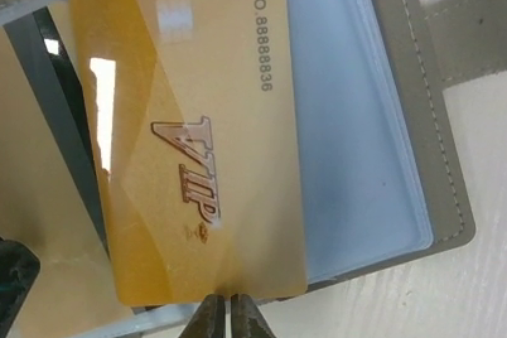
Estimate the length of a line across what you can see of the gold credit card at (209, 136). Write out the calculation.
Physical span ≈ 5.4 cm
Edges: (93, 151), (296, 125)
Span in pixels = √((296 − 93)² + (151 − 125)²) = 205 px
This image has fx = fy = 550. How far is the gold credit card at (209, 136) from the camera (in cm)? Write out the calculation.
Distance from the camera = focal length × physical span ÷ span in pixels = 550 × 5.4 ÷ 205 = 14.5 cm
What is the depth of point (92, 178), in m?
0.15
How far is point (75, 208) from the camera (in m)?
0.15
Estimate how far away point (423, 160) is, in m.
0.15
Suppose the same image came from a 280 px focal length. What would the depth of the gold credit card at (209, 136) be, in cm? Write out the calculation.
Distance from the camera = focal length × physical span ÷ span in pixels = 280 × 5.4 ÷ 205 = 7.4 cm
